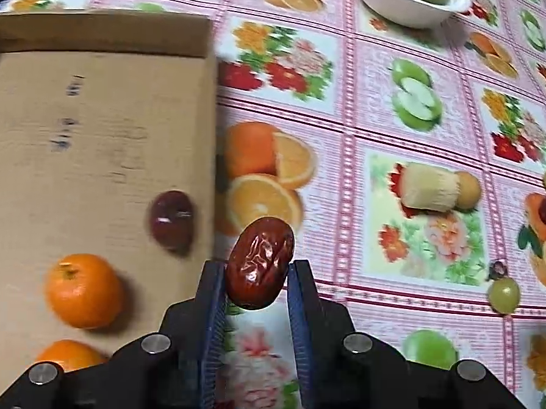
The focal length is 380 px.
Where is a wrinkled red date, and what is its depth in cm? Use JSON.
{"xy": [260, 270], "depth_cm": 11.2}
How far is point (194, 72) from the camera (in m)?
0.276
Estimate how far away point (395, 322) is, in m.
0.190
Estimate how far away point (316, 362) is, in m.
0.073
